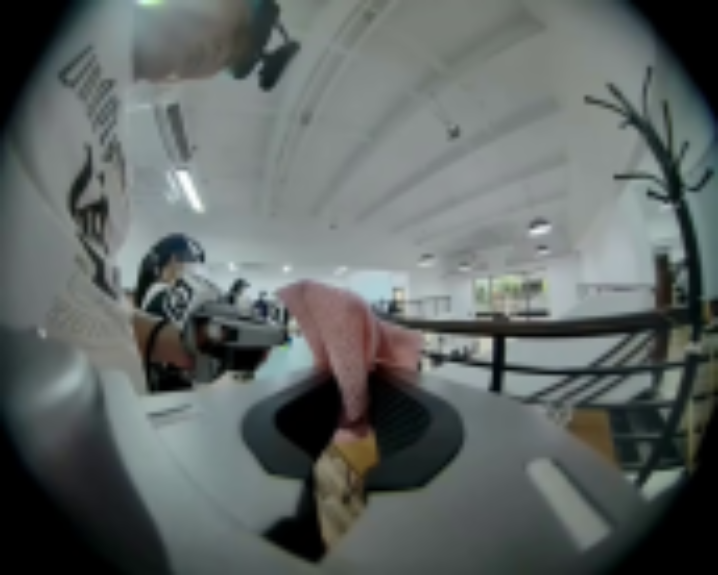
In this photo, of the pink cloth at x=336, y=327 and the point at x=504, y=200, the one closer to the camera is the pink cloth at x=336, y=327.
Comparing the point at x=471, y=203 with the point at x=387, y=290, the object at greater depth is the point at x=387, y=290.
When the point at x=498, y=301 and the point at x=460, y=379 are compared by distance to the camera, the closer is the point at x=460, y=379.
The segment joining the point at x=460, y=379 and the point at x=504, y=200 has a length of 4.55m.
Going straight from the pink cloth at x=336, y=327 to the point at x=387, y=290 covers 6.37m.
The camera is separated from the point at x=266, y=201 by 3.39m.
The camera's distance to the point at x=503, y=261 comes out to 5.26m.
